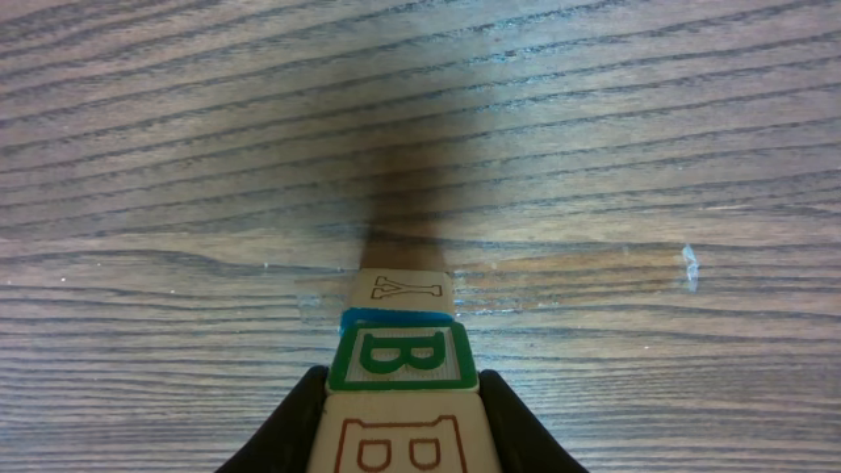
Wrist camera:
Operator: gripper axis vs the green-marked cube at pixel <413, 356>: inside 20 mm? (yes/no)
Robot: Yes
